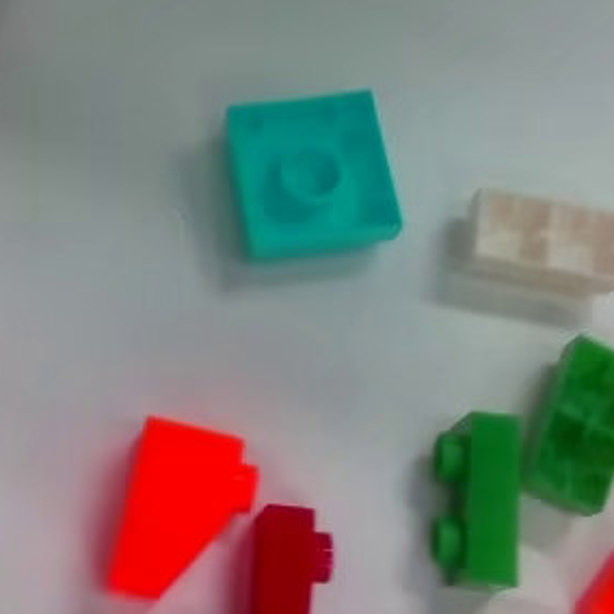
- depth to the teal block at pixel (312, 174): 11 in
